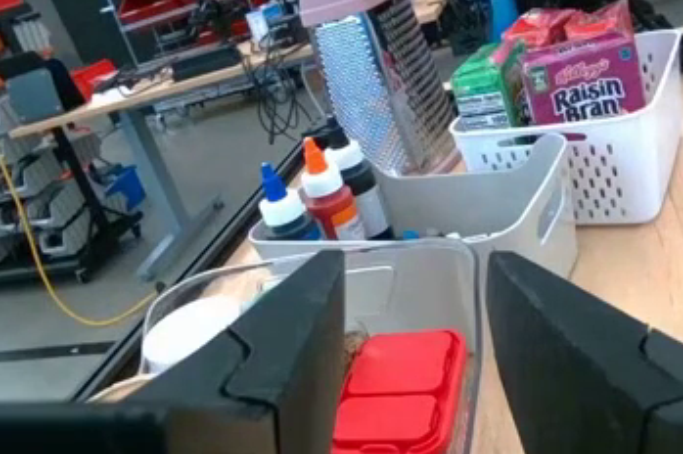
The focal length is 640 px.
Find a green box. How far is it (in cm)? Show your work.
Pixel: (484, 79)
Endpoints: (453, 86), (521, 86)
Size in the image = 521 − 453 = 68 px
Real size ≈ 5.0 cm
Distance = focal length × real size ÷ size in the image = 640 × 5.0 ÷ 68 = 47.1 cm
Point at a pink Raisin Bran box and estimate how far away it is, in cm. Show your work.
Pixel: (580, 73)
Endpoints: (525, 92), (638, 69)
Size in the image = √((638 − 525)² + (92 − 69)²) = 115 px
Real size ≈ 7.7 cm
Distance = focal length × real size ÷ size in the image = 640 × 7.7 ÷ 115 = 42.9 cm
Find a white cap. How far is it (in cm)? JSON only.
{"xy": [284, 210], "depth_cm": 42.2}
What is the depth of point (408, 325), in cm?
38.7
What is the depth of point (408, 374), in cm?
24.4
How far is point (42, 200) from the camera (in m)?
2.944
